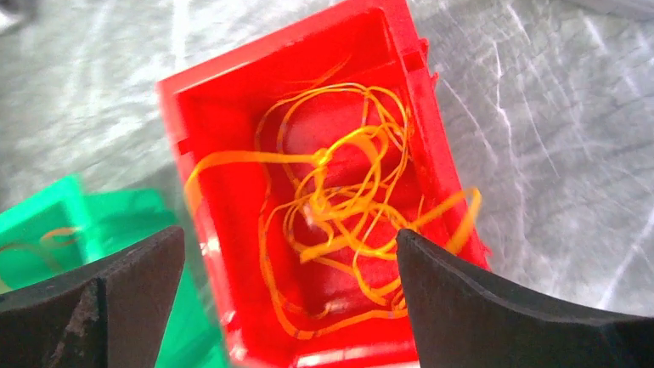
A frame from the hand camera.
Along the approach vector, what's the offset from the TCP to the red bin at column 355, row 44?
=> ~3 inches.
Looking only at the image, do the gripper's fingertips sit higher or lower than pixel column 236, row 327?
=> Higher.
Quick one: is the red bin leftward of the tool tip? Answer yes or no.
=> No.
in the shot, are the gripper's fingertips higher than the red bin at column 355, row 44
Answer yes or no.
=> No.
